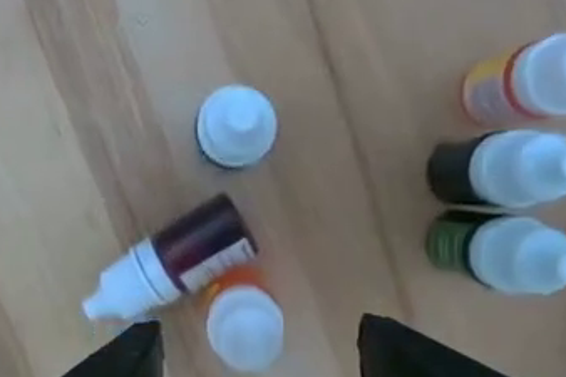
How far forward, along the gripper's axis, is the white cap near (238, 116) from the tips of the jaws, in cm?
Around 1.7 cm to go.
